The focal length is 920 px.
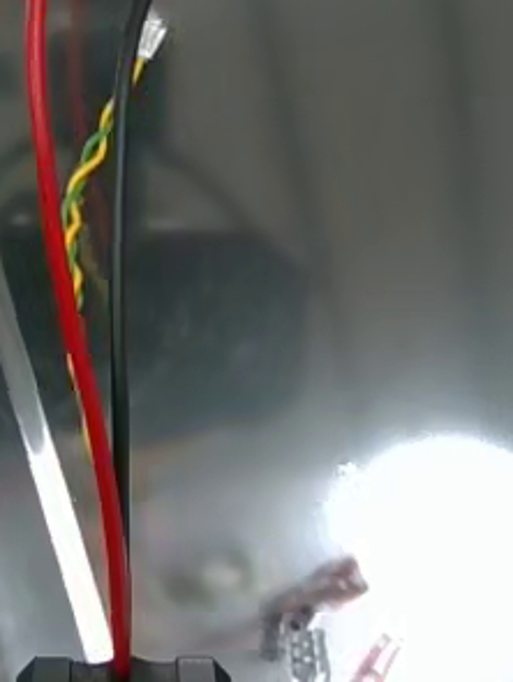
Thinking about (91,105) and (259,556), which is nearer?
(91,105)

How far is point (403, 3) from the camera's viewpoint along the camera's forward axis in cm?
14.8

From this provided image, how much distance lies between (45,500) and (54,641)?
29 millimetres

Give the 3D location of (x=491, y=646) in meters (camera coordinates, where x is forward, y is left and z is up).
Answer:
(0.185, -0.043, -0.057)

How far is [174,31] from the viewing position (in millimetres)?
144

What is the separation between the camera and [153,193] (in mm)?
151

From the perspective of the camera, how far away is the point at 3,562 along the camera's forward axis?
0.547 ft

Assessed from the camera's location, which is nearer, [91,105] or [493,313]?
[91,105]

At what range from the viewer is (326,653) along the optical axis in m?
0.181

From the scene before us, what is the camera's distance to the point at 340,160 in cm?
15.4

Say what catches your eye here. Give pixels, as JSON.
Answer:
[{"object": "cable", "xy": [70, 317]}]

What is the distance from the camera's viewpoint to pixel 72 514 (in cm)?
16.5

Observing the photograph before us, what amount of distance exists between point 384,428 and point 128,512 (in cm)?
4.8

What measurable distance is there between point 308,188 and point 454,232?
1.04 inches

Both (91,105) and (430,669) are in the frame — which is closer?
(91,105)

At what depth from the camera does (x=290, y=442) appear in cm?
16.8

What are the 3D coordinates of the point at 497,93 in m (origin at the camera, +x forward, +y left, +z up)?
(0.154, -0.040, 0.041)

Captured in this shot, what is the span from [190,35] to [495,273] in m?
0.066
